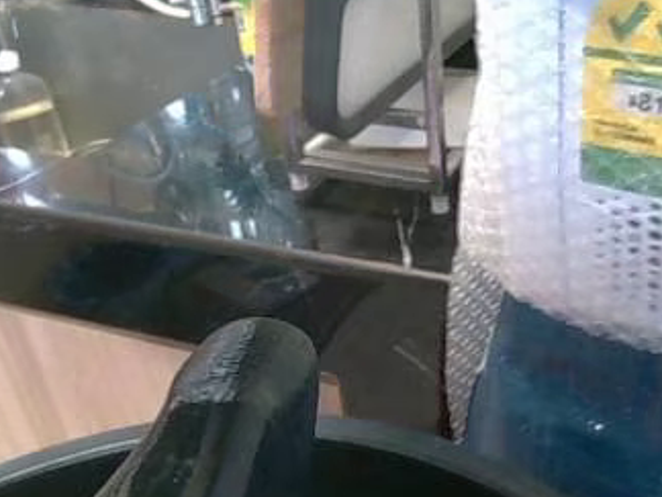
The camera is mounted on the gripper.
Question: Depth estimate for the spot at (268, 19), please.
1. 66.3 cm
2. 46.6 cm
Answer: 2

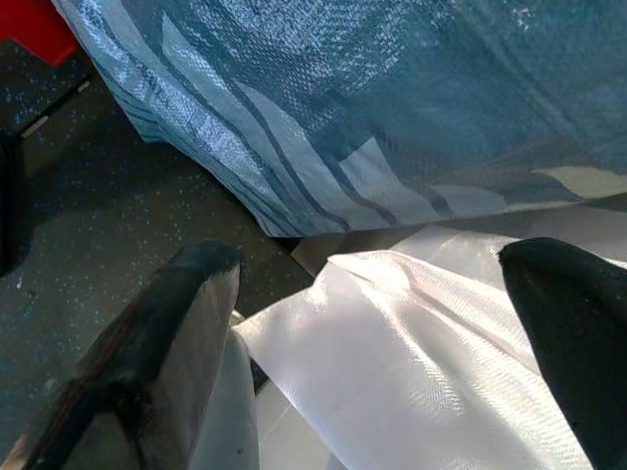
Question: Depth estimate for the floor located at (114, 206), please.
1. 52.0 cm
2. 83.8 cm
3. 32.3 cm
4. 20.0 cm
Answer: 1

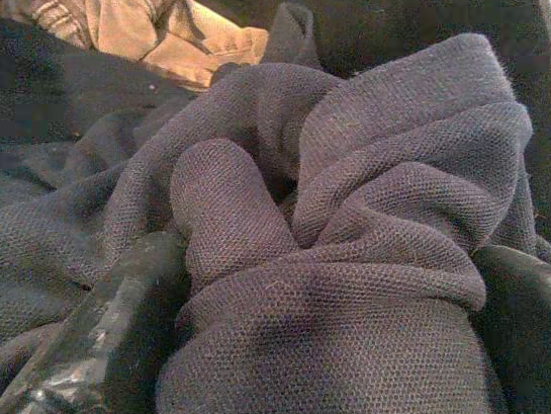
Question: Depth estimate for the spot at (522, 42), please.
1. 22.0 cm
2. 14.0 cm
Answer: 2

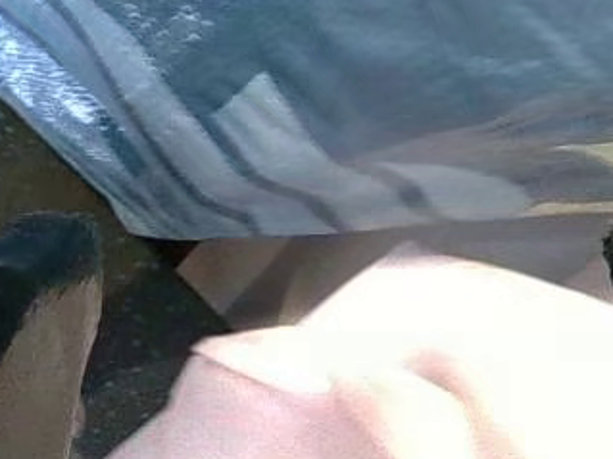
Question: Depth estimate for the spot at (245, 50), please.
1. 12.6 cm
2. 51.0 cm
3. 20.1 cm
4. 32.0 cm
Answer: 3

